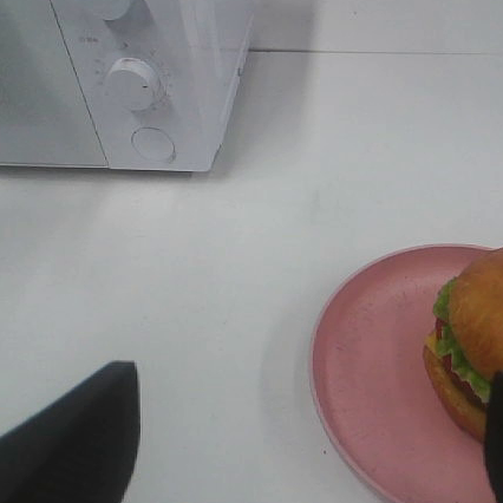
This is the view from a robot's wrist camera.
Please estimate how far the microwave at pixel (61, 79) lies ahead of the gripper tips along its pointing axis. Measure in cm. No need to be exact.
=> 39 centimeters
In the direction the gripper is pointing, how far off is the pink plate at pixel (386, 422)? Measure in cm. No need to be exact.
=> 20 centimeters
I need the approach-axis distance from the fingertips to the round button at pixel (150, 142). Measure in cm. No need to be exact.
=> 42 centimeters
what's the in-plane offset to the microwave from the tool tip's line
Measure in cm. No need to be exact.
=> 20 centimeters to the left / 4 centimeters up
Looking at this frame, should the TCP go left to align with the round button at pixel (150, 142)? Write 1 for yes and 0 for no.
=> 1
